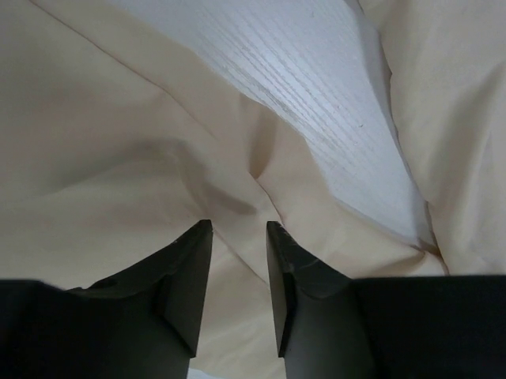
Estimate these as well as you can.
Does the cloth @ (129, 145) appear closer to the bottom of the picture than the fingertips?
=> no
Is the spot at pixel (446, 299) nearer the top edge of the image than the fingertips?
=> no
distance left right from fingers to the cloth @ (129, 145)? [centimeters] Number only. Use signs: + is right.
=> -6.1
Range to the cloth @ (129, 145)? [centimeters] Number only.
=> 16.4
